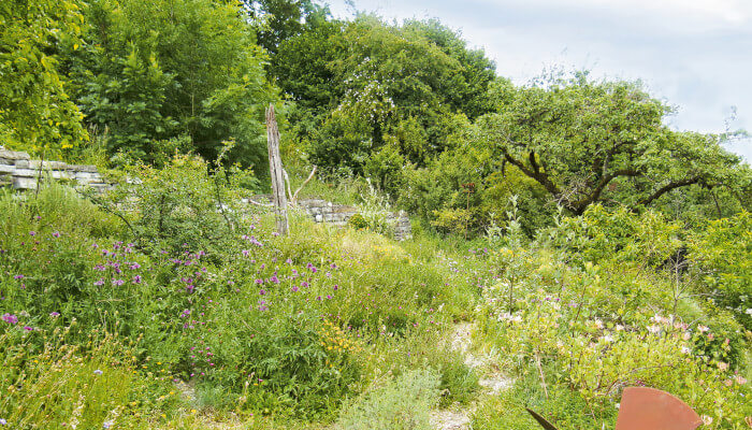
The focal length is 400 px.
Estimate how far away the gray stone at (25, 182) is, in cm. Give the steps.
Opposite edges: (13, 183), (37, 183)
Physical size ≈ 31.7 cm
Size in pixels = 37 - 13 = 24 px
Distance = focal length × physical size / size in pixels = 400 × 31.7 / 24 = 528.3 cm
